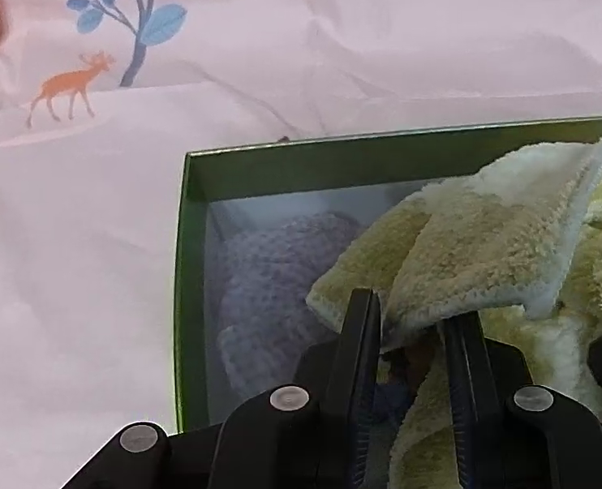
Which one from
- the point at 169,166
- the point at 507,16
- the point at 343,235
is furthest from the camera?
the point at 507,16

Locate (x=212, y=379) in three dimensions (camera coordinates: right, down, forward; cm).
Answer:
(-3.5, 5.2, 18.7)

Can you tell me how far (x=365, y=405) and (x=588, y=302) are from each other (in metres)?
0.063

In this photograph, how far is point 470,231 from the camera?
11.2cm

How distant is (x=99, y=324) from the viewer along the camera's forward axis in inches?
9.41

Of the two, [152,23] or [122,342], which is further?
[152,23]

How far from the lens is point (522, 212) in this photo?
110mm

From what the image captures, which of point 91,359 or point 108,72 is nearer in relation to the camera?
point 91,359

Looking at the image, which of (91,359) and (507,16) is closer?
(91,359)

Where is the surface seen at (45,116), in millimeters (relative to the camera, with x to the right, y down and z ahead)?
(-180, -79, 306)

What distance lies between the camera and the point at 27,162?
290 millimetres

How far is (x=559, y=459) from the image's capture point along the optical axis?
6.2 centimetres

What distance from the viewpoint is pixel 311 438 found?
3.14 inches

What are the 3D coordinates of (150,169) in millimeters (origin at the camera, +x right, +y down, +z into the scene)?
(-89, -40, 282)

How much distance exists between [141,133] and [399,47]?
0.187m

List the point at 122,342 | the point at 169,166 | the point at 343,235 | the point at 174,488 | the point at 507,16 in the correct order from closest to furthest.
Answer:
the point at 174,488, the point at 343,235, the point at 122,342, the point at 169,166, the point at 507,16

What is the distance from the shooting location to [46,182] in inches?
11.10

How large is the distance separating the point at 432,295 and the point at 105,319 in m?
0.191

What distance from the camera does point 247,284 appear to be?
19.2cm

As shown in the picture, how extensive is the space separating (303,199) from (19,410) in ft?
0.601

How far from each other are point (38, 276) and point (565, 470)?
0.874ft

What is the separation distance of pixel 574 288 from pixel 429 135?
0.109 metres

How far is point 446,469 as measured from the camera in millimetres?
120
